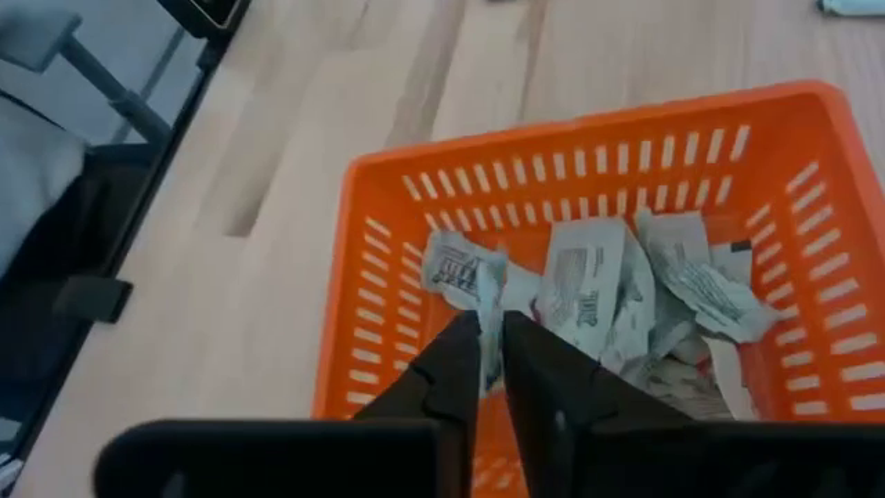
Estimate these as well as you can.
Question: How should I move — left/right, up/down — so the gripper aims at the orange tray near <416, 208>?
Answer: 2.2cm left, 0.8cm up

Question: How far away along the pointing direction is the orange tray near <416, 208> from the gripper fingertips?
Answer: 8.2cm

